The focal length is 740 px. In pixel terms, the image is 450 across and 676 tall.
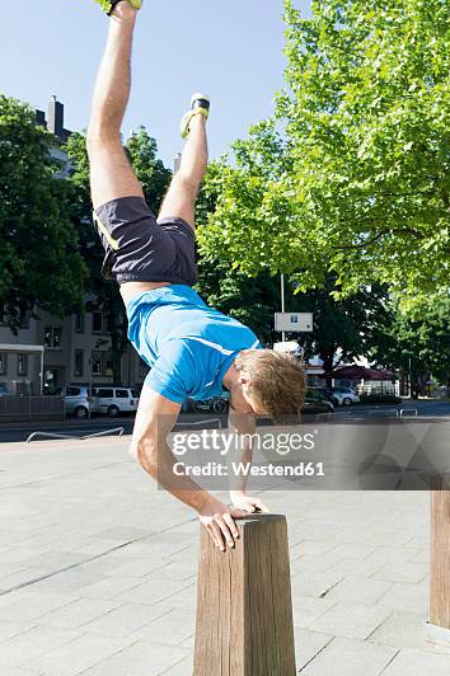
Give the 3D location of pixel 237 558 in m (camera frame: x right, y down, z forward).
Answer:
(0.05, 0.88, 2.95)

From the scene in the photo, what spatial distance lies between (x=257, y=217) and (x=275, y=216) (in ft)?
1.61

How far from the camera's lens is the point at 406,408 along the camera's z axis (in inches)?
1765

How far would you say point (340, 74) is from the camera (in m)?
16.8

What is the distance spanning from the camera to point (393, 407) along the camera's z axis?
49.4 meters

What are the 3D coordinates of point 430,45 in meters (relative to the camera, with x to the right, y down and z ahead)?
(3.91, -5.58, 13.99)

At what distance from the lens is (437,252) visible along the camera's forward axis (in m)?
15.4

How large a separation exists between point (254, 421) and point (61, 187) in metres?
32.1

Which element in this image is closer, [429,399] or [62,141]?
[62,141]

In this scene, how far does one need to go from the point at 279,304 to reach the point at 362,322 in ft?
39.9

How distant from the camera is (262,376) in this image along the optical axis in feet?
8.73

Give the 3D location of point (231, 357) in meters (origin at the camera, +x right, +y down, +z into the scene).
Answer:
(0.03, 0.08, 2.86)

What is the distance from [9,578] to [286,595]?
3516 millimetres

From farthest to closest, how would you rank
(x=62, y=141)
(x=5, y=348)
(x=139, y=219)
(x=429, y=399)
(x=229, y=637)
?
(x=429, y=399)
(x=62, y=141)
(x=5, y=348)
(x=139, y=219)
(x=229, y=637)

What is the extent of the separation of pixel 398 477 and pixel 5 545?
7017 mm

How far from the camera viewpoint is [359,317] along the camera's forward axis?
171 ft

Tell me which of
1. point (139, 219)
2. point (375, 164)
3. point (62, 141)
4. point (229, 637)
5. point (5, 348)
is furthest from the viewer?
point (62, 141)

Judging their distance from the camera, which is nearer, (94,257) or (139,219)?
(139,219)

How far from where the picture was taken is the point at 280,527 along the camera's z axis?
3098 millimetres

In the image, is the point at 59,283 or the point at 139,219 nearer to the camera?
the point at 139,219

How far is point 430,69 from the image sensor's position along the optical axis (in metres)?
14.4

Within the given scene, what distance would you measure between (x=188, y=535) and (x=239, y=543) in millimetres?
4845

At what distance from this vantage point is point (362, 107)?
49.0ft
